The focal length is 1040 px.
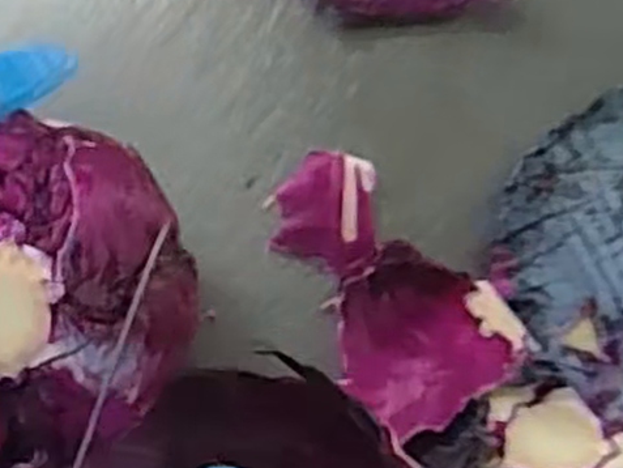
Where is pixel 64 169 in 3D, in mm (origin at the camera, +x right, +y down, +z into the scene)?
(-80, -21, 334)

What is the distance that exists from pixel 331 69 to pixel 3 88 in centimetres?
18.0

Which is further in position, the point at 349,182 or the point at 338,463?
the point at 349,182

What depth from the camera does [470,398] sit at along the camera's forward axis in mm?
437

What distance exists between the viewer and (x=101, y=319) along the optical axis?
33.0cm

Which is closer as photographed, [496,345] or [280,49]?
[496,345]

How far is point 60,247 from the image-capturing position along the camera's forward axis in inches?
12.80

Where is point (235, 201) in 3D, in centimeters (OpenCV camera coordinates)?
(-3.4, -1.4, 46.5)

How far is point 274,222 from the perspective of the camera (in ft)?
1.514

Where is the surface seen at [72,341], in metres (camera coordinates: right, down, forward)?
(-0.075, 0.034, 0.324)

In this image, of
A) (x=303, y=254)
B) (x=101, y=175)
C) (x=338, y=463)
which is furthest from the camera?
(x=303, y=254)

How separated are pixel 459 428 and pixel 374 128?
139 mm

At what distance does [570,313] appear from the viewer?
457 mm

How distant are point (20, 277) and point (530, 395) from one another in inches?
8.96

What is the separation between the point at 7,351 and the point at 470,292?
0.199 m

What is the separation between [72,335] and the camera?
324mm

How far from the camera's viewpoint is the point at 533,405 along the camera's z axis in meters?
0.439

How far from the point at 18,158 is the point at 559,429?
0.241m

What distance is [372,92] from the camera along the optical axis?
0.480m

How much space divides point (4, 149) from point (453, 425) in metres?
0.224

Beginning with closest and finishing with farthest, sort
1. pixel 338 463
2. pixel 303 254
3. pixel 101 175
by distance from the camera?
pixel 101 175
pixel 338 463
pixel 303 254

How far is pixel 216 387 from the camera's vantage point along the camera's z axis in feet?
1.310
